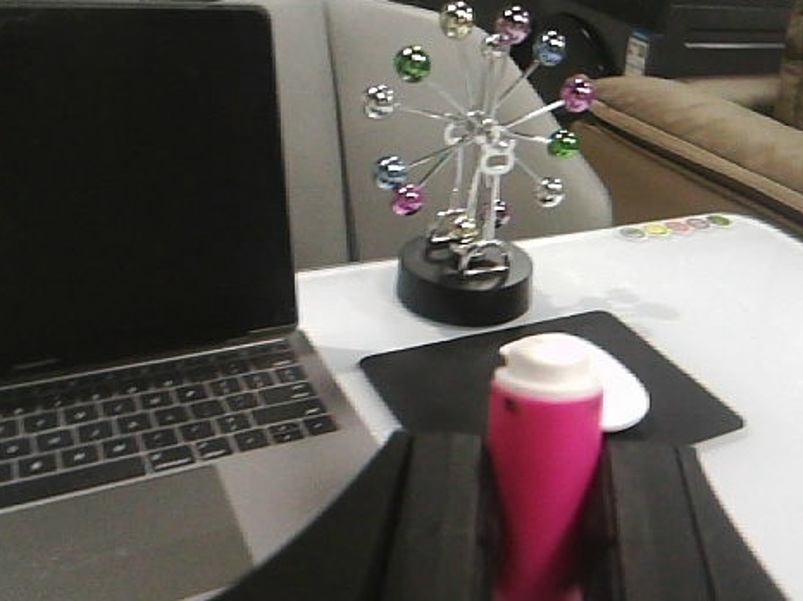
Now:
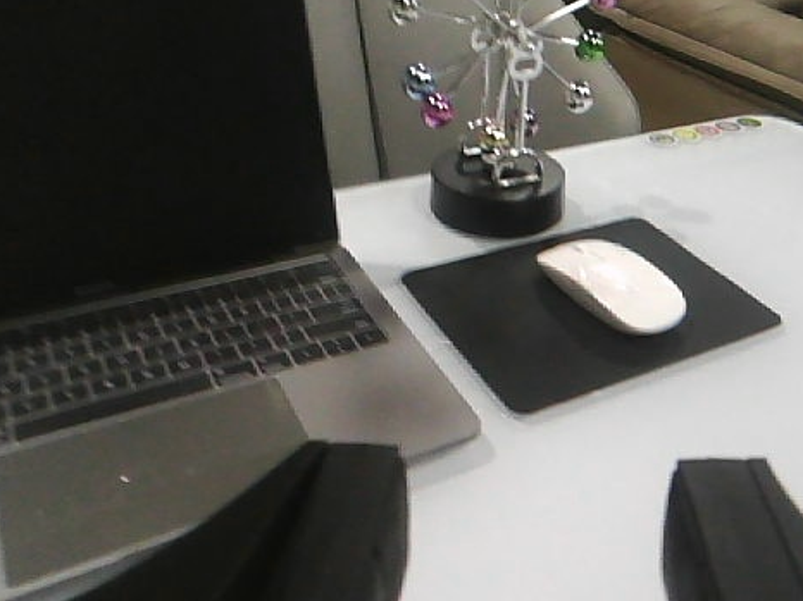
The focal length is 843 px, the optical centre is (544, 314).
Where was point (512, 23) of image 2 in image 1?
[486, 121]
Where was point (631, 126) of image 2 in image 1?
[603, 219]
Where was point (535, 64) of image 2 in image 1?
[506, 160]
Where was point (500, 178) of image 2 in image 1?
[467, 267]
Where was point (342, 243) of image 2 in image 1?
[300, 327]
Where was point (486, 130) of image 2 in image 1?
[455, 220]
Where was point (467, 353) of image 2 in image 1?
hidden
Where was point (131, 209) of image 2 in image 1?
[81, 284]
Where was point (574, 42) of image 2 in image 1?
[547, 140]
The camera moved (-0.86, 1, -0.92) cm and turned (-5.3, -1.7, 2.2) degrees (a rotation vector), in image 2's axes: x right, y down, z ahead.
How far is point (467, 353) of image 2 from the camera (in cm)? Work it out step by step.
Match in image 1: hidden, so can't triangulate
Depth by eye ≈ 50.8 cm
